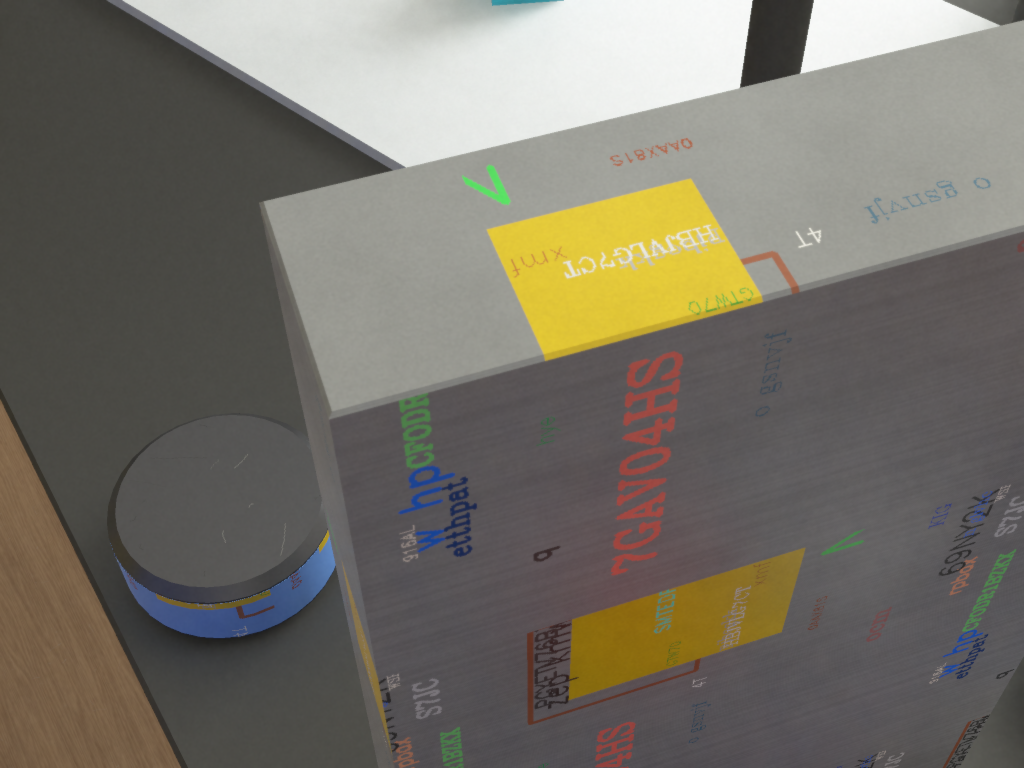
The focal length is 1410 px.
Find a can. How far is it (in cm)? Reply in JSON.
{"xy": [222, 526], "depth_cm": 51.8}
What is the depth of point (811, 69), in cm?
71.8
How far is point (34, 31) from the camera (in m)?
0.757
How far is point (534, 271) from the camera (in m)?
0.243
